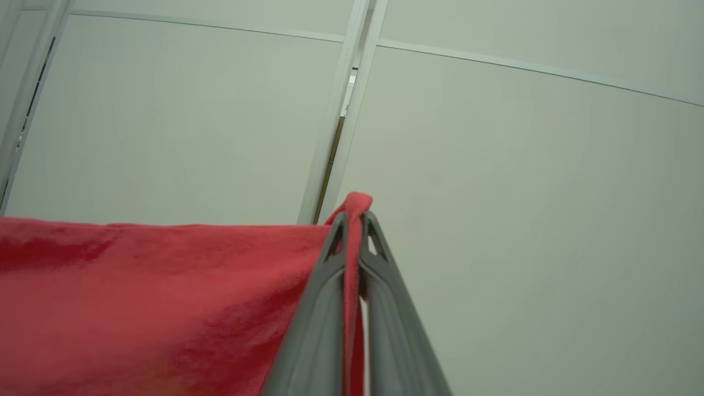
Is point (40, 173) at a shallower depth than point (515, 71)? Yes or no?
Answer: no
Is point (166, 17) at a shallower depth than point (592, 3)? Yes or no?
Answer: no
What distance separates point (190, 5) from point (515, 71) (m)? Tell me briefly.
Answer: The Euclidean distance from point (190, 5) to point (515, 71) measures 0.898 metres.
Report the depth value at point (171, 23). [m] Tell me briefly.
Answer: From where the picture was taken, point (171, 23) is about 0.796 metres away.
